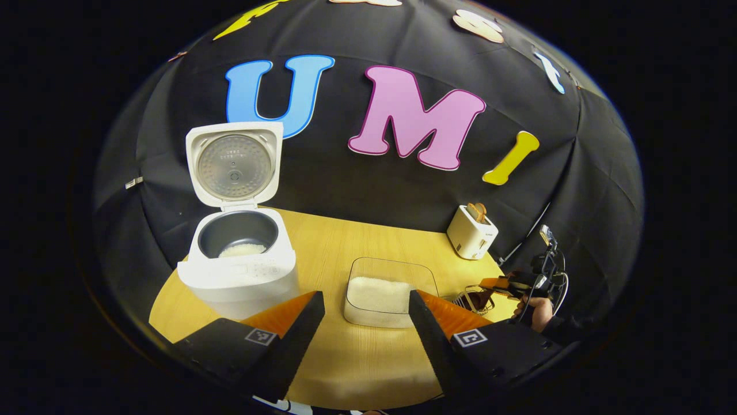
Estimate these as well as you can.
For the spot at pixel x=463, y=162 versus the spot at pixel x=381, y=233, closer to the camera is the spot at pixel x=463, y=162.
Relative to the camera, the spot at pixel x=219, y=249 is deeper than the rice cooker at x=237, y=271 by fourteen centimetres.
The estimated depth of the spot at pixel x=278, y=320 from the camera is nine centimetres.
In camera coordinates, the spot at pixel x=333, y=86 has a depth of thirty-six centimetres.
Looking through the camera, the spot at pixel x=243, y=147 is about thirty-three centimetres away.
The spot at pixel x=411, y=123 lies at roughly forty-four centimetres from the camera.
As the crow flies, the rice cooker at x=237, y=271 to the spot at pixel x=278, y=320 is twenty centimetres.
